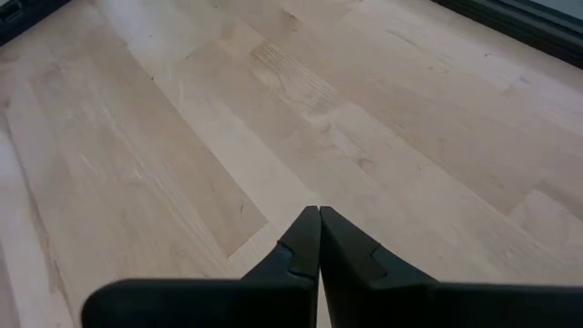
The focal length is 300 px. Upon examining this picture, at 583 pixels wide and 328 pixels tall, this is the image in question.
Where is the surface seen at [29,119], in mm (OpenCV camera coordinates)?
(-357, -63, 396)

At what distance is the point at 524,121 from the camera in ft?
0.835

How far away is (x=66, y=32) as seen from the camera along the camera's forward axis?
0.471 meters

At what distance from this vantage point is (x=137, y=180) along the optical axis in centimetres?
31.4

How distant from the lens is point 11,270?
0.298 metres

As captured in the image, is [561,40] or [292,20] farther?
[292,20]

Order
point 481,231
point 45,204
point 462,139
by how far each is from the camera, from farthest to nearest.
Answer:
point 45,204 → point 462,139 → point 481,231

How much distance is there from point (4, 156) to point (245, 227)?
0.352 m

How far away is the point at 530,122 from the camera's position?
253 millimetres

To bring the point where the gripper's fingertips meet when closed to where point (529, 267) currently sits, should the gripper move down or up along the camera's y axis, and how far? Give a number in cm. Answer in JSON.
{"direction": "down", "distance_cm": 5.4}

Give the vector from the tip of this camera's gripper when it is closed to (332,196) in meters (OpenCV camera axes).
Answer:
(0.025, 0.009, 0.153)

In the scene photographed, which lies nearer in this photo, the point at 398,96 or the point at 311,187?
the point at 311,187

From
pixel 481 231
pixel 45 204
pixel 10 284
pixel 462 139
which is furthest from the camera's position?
pixel 45 204

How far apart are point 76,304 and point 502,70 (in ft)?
1.500

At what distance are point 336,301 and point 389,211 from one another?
0.182 metres

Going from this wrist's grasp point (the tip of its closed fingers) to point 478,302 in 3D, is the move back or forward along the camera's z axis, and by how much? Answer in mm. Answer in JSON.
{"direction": "back", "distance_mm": 74}

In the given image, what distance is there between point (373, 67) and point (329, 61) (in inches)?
1.97

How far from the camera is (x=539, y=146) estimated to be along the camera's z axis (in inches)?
9.58

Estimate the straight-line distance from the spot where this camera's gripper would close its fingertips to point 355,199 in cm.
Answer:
15.4

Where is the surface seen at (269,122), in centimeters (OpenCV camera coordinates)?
(-2.5, -4.6, 31.1)

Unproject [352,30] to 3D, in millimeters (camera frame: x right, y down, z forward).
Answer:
(70, -158, 342)

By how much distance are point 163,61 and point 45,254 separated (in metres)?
0.261

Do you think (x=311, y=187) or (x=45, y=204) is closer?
(x=311, y=187)

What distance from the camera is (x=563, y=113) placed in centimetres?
25.1

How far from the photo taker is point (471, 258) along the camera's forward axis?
0.719ft

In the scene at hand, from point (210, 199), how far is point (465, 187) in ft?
0.747

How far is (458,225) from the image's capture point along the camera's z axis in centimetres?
23.1
